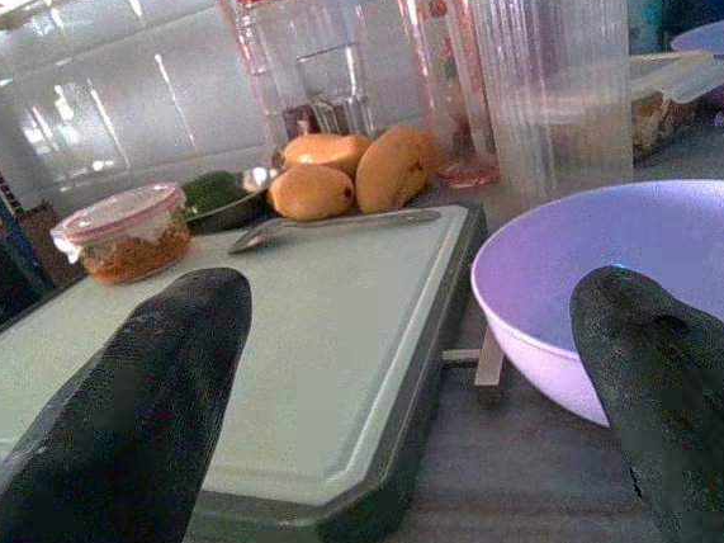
Q1. What depth does the camera see pixel (221, 246) at?
A1. 458 mm

Q2. Measure pixel (84, 57) to pixel (58, 45), straight line.
A2. 52 mm

Q3. Estimate the distance from the camera to pixel (378, 439).
A3. 200 mm

Q4. Pixel (378, 439) to pixel (221, 246), how far?
A4. 302 mm

Q5. distance from camera to pixel (117, 81)?
A5. 914 mm

Q6. Quick sanity check: pixel (84, 57) more than 400 mm out from the camera?
A6. Yes

